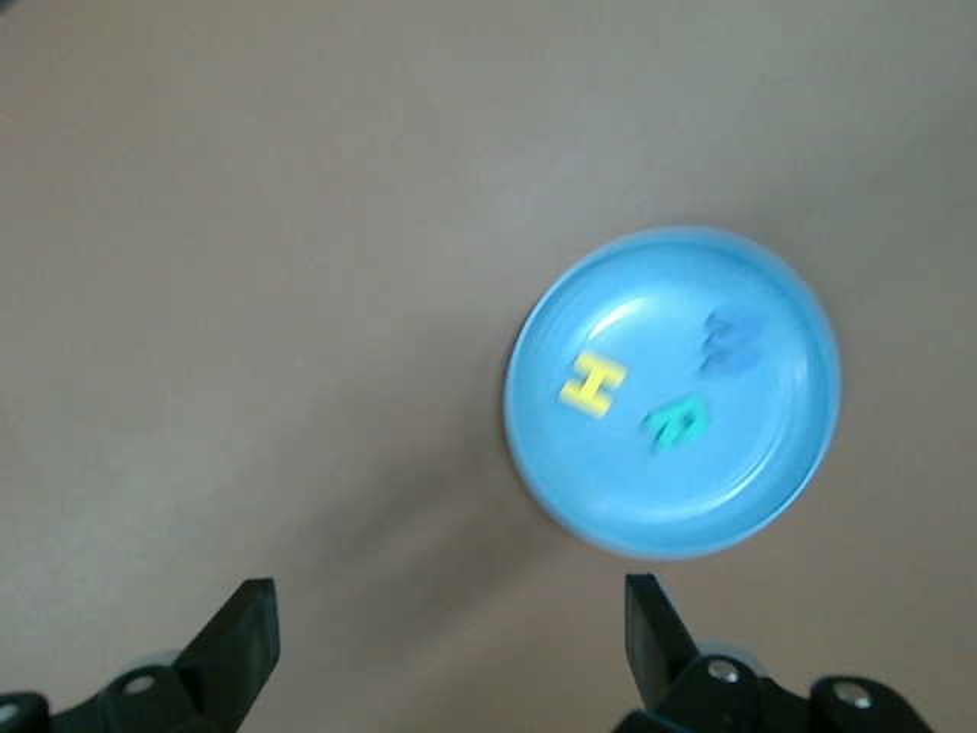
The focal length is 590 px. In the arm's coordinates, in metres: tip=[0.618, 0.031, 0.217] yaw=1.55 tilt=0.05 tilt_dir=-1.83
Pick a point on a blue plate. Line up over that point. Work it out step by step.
Blue plate: at (673, 382)
Going straight down, the gripper lands at: (489, 425)
Offset right in the picture ≈ 0.117 m
Offset up in the picture ≈ 0.027 m
Picture right, in the arm's axes = (cos(yaw), sin(yaw)) = (cos(1.55), sin(1.55)) = (0.021, 1.000)
Picture up, in the arm's axes = (-sin(yaw), cos(yaw)) = (-1.000, 0.021)
Move = offset right × picture right + offset up × picture up = 0.117 × (0.021, 1.000) + 0.027 × (-1.000, 0.021) = (-0.025, 0.118) m
Goal = tip + move = (0.618, 0.031) + (-0.025, 0.118) = (0.593, 0.149) m
Length of the move = √((-0.025)² + 0.118²) = 0.121 m
Lined up to begin with (within 0.02 m)? 0.121 ≥ 0.02, so no
